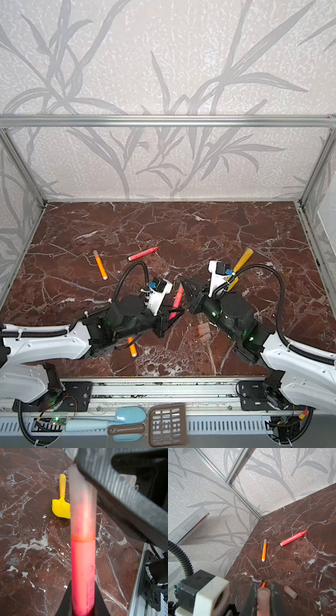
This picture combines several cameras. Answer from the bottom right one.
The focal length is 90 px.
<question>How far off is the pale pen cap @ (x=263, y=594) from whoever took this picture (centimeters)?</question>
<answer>about 8.0 centimeters</answer>
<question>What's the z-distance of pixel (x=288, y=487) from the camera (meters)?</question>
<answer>about 0.568 meters</answer>
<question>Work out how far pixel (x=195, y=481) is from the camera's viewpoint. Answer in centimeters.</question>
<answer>about 70.7 centimeters</answer>
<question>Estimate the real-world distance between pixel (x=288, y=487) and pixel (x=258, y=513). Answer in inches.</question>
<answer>about 15.1 inches</answer>
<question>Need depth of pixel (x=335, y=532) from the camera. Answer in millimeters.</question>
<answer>about 259 millimeters</answer>
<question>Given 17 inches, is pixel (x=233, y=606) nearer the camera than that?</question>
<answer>yes</answer>
